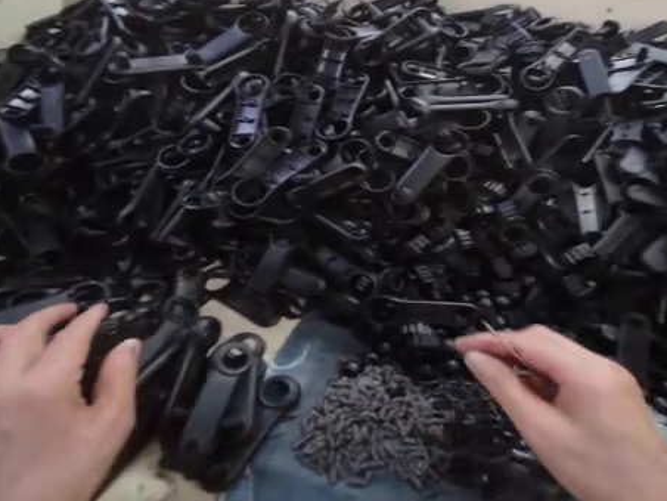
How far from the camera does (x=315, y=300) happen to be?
0.45m

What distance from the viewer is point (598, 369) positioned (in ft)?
0.88

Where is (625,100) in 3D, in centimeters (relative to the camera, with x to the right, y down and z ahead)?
(27.8, -18.6, 39.8)

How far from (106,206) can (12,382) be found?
0.878 ft

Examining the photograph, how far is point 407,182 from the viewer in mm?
384

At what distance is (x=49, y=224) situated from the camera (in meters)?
0.48

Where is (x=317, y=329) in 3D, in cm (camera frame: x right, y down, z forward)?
(-1.3, 8.8, 44.4)

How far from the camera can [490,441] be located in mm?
367

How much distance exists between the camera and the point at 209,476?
348 millimetres

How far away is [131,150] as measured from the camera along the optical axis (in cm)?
45.2

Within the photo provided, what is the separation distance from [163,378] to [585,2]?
0.62 metres

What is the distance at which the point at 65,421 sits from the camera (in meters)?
0.28

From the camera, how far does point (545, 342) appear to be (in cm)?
29.6

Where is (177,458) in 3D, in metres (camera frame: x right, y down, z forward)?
(-0.096, 0.165, 0.338)
